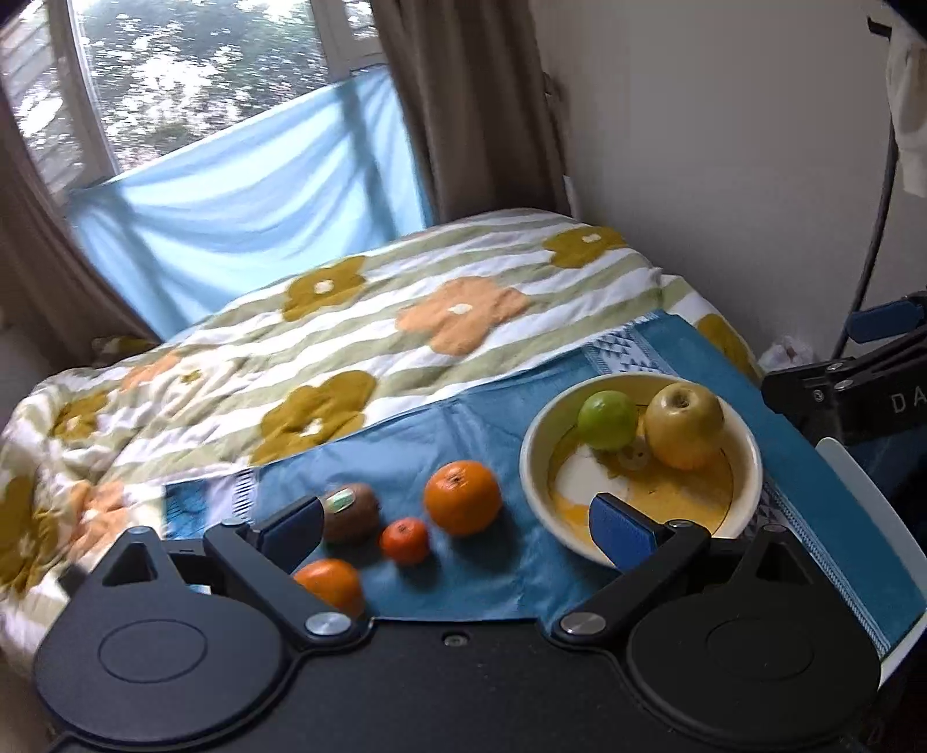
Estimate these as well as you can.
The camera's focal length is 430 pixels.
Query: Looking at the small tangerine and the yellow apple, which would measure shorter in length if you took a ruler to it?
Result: The small tangerine
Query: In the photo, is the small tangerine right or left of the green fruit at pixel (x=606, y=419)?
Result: Left
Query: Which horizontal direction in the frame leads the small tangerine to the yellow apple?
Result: Right
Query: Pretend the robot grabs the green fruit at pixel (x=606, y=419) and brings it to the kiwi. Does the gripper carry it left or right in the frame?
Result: Left
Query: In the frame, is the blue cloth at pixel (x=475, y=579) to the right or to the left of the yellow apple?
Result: Left
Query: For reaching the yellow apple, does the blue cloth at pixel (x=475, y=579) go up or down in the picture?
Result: Up
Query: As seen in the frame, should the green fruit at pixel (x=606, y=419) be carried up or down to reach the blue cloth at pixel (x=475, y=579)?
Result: Down
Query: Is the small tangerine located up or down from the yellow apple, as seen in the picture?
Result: Down
